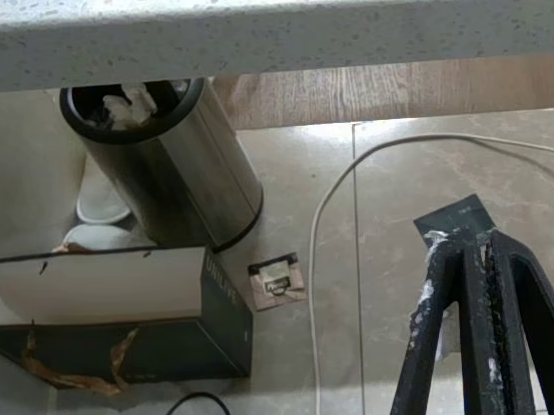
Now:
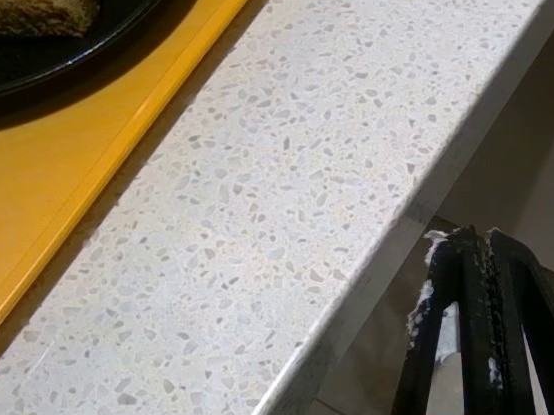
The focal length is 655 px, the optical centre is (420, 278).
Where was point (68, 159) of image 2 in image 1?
out of view
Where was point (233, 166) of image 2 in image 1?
out of view
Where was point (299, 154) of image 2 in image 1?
out of view
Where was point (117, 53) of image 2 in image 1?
out of view
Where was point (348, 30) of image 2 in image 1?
out of view
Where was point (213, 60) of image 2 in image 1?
out of view
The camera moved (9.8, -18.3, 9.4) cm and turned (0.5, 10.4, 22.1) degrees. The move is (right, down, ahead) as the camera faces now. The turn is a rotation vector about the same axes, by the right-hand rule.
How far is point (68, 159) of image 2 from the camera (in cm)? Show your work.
Same point in image 1: out of view, so can't triangulate
Depth by eye ≈ 23.4 cm
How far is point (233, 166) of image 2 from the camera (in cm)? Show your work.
Same point in image 1: out of view, so can't triangulate
Depth by eye ≈ 23.0 cm
